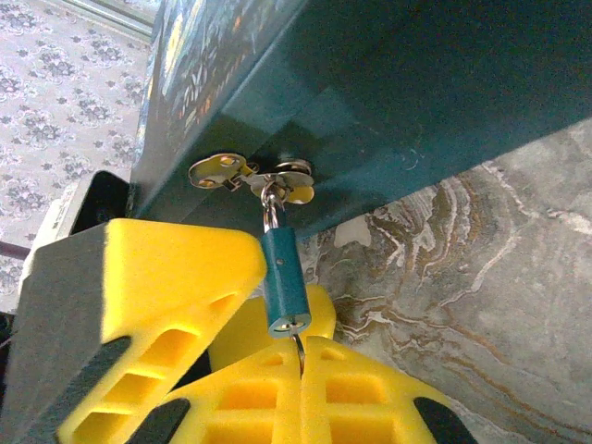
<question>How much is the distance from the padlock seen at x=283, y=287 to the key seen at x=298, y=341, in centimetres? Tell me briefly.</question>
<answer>They're about 1.4 centimeters apart.</answer>
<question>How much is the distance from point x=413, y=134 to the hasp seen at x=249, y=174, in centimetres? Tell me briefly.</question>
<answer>They're about 4.4 centimeters apart.</answer>
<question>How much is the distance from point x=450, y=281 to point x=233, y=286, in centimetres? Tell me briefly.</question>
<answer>They're about 6.4 centimeters apart.</answer>
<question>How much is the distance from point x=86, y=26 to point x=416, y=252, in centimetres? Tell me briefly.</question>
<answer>They're about 75.1 centimeters apart.</answer>
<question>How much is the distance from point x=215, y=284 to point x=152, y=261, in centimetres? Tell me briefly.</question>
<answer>They're about 1.5 centimeters apart.</answer>
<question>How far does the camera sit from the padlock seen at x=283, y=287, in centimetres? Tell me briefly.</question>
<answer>Somewhere near 8.9 centimeters.</answer>
